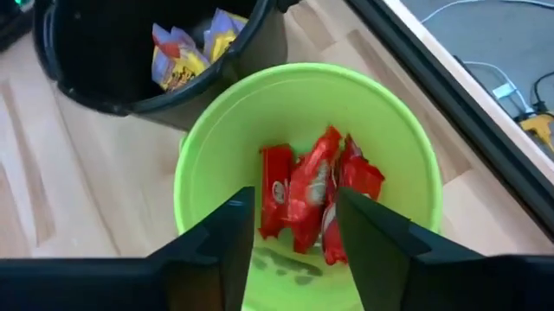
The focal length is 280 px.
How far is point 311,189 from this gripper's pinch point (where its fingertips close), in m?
0.122

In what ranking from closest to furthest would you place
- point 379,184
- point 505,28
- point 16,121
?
point 379,184
point 16,121
point 505,28

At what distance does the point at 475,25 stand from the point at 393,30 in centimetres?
112.0

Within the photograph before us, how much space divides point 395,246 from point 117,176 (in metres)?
0.324

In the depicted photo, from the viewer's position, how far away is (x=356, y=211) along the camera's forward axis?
0.280 feet

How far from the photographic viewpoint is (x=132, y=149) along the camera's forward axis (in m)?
0.318

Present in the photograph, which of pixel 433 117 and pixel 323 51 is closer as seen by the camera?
pixel 433 117

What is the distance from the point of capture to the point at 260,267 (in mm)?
196

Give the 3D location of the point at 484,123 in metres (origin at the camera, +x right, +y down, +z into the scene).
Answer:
(0.174, -0.026, 0.233)

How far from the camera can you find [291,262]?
8.90 inches

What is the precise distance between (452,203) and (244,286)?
0.221 meters

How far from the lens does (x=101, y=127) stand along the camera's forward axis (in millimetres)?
333

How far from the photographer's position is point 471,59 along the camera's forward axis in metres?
1.060

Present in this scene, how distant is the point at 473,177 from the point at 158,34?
0.993ft

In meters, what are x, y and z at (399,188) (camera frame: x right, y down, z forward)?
(0.077, 0.022, 0.176)

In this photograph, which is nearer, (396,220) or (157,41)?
(396,220)

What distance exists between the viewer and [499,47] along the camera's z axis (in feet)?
3.439

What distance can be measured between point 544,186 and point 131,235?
0.376 meters

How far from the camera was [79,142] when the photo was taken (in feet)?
1.102

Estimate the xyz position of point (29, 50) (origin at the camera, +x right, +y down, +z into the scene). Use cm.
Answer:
(-33.7, -14.2, 38.2)

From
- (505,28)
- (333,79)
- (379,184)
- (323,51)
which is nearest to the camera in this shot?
(333,79)

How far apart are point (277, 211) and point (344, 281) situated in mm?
87

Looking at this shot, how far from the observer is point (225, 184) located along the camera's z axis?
0.702 ft

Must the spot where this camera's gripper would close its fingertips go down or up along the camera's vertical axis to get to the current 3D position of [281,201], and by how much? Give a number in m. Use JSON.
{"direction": "down", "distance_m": 0.023}

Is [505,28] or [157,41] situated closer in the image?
[157,41]

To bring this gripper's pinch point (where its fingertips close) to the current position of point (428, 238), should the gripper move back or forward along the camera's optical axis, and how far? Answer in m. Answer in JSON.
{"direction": "back", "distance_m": 0.043}

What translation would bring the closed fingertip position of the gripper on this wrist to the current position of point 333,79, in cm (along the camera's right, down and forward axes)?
(2.4, -6.3, 5.9)
